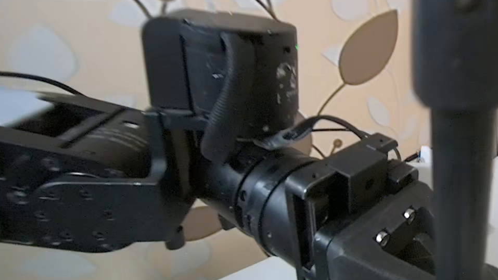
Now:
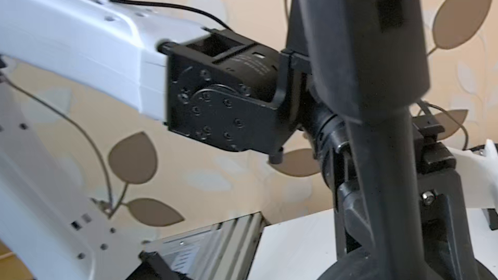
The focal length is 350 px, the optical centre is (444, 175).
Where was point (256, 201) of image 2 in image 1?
[134, 279]
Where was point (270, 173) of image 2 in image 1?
[151, 245]
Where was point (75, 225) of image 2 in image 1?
out of view
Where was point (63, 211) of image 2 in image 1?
out of view
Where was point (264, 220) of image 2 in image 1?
out of view
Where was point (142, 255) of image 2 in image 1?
out of view
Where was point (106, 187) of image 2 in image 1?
out of view
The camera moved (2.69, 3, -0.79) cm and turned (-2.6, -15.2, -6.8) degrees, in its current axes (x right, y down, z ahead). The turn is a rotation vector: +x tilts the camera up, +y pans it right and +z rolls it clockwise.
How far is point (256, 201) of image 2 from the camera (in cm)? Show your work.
Match in image 1: (134, 279)
Lens distortion: small, but non-square pixels can throw off triangulation
Estimated depth ≈ 73.0 cm
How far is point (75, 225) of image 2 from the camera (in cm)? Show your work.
Match in image 1: out of view, so can't triangulate
Estimated depth ≈ 34.1 cm
